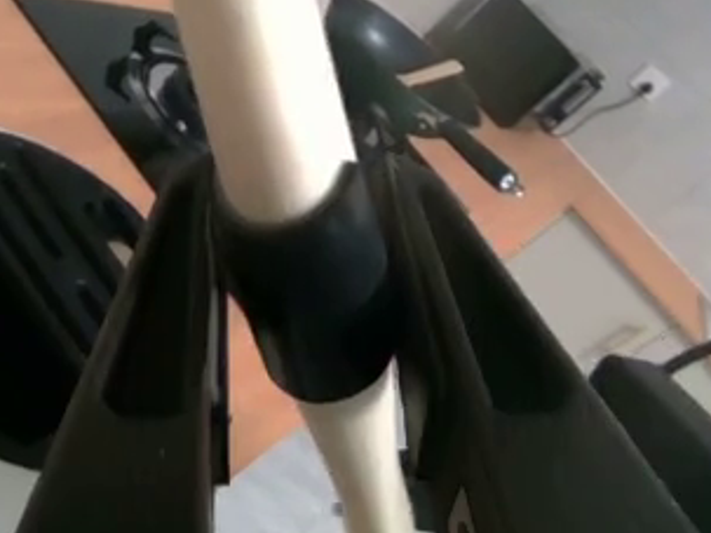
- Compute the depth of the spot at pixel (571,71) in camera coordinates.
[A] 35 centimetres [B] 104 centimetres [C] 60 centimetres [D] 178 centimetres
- [D] 178 centimetres
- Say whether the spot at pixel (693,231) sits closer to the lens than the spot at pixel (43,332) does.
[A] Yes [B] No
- [B] No
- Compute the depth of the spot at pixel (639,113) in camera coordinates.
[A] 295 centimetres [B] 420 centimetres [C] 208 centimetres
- [C] 208 centimetres
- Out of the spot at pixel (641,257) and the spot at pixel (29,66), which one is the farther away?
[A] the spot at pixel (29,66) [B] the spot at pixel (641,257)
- [B] the spot at pixel (641,257)
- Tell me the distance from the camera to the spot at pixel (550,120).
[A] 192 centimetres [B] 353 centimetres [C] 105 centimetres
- [A] 192 centimetres
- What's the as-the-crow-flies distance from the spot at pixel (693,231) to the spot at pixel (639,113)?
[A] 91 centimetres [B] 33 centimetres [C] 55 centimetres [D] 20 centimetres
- [B] 33 centimetres
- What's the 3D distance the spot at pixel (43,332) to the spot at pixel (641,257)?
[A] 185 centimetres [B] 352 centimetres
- [A] 185 centimetres
